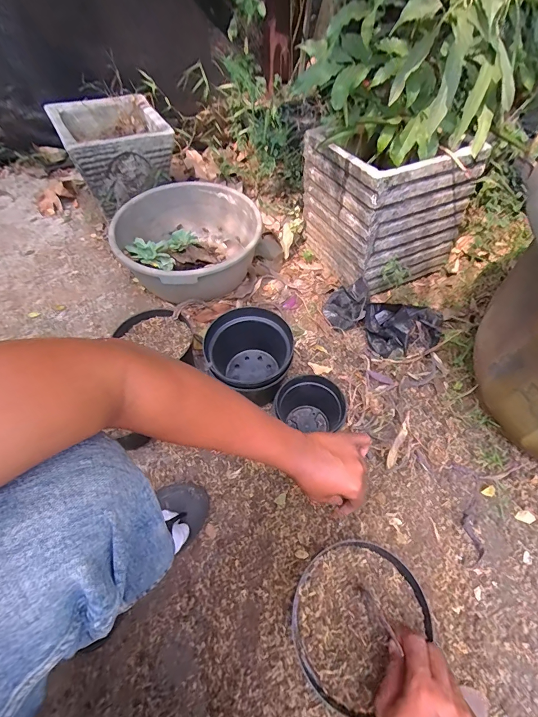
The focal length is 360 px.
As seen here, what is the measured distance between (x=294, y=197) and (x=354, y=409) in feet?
2.760

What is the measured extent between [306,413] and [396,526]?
28.7 cm

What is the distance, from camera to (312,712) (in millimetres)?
462

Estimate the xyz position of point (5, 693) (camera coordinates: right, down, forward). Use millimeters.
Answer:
(-172, 219, 238)

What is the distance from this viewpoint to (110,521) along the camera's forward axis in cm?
24.1

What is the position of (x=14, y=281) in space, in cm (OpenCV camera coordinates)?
(-77.8, -23.7, 111.0)

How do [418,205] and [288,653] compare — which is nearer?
[288,653]

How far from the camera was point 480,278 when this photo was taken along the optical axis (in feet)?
3.428

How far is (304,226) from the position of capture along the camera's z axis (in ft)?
3.650

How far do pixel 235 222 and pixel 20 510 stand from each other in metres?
0.993

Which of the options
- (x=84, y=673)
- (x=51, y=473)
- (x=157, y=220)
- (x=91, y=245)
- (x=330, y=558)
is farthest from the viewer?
(x=91, y=245)

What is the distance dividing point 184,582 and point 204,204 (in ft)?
3.107

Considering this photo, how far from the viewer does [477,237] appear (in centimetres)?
111.3

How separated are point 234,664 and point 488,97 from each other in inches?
44.33

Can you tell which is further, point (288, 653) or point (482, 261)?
point (482, 261)

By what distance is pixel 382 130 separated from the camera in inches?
33.53

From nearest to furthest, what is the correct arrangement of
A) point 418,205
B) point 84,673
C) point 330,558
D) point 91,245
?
1. point 330,558
2. point 84,673
3. point 418,205
4. point 91,245

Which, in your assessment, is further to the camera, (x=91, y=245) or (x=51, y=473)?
(x=91, y=245)

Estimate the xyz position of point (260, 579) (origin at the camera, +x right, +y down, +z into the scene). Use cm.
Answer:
(-1.4, 34.7, 56.8)

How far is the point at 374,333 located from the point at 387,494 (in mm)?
403

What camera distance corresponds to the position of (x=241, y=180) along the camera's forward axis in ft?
4.355

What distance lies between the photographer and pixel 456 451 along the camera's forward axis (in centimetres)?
75.0

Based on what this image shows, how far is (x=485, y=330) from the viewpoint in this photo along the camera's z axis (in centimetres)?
72.7
